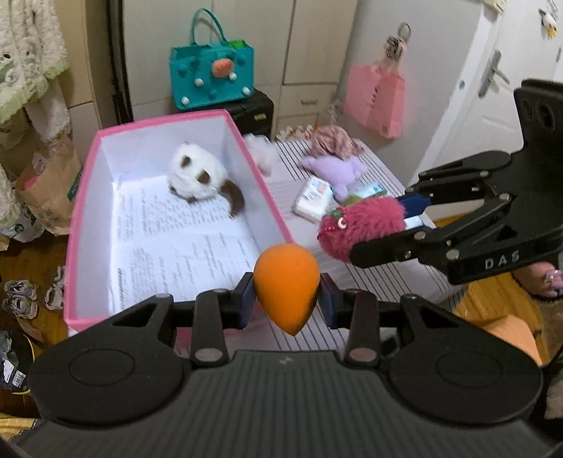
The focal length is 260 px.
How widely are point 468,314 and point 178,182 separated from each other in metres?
1.344

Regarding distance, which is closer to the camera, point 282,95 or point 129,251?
point 129,251

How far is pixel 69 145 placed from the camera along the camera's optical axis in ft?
2.501

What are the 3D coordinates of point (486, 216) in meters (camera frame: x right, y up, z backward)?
(0.114, 0.001, -0.115)

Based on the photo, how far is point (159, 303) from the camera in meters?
0.084

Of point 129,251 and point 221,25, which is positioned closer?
point 129,251

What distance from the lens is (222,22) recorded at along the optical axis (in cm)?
77.6

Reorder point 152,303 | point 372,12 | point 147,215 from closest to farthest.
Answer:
point 152,303, point 147,215, point 372,12

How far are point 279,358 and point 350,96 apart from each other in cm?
122.8

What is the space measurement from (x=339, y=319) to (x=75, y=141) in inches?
51.54

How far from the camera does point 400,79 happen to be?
0.831m

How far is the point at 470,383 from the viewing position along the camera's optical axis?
0.039 meters

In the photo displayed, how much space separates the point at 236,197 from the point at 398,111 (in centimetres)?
85.6

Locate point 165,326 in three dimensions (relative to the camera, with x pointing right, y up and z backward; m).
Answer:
(-0.038, -0.035, -0.074)

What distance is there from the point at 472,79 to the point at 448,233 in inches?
37.17

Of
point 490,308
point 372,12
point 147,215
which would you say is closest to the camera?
point 147,215

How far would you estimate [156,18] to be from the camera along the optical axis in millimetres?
640

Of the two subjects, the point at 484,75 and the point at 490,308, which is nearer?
the point at 484,75

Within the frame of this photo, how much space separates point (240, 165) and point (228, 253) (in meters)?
0.112

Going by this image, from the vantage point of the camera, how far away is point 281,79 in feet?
3.598

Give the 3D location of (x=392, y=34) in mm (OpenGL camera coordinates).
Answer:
(464, 780, -848)

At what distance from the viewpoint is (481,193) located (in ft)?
0.498

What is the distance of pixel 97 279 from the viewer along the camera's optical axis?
223 millimetres
